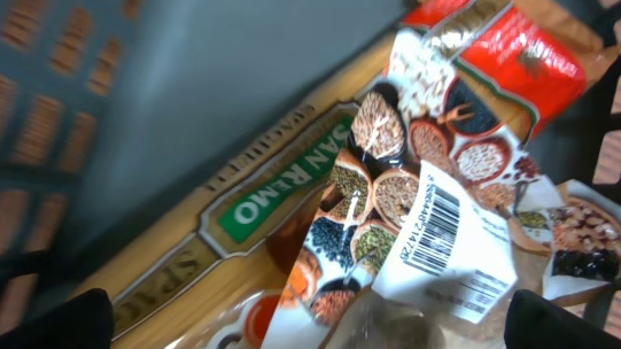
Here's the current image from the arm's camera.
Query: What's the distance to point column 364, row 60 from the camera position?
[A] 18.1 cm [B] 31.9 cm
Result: A
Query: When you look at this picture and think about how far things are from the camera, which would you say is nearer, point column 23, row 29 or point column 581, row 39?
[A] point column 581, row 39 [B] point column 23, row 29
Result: B
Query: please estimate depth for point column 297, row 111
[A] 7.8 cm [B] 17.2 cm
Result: B
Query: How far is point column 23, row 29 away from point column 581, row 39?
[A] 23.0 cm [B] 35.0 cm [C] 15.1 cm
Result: A
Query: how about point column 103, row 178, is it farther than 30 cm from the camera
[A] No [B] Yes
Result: A
